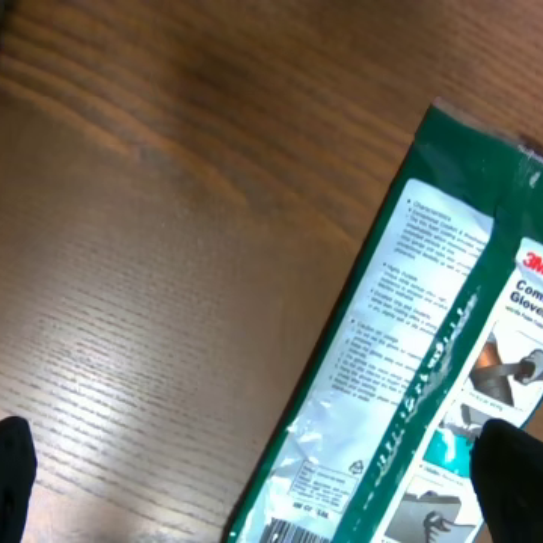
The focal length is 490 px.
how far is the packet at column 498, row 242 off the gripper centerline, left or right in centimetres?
13.0 cm right.
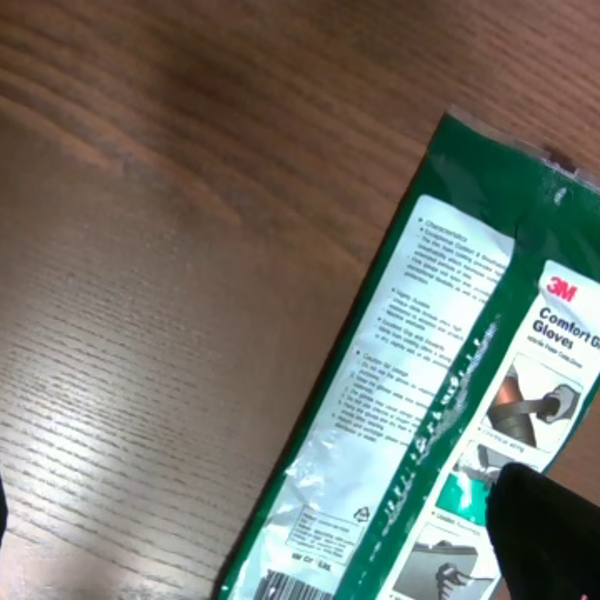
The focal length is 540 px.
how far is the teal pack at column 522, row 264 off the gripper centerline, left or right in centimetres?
13.3 cm right.
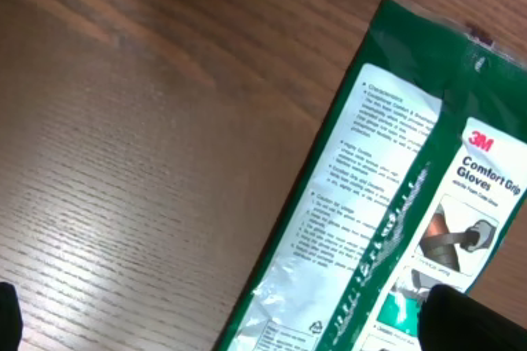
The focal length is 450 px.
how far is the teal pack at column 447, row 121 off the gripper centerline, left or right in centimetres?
13.3 cm right.
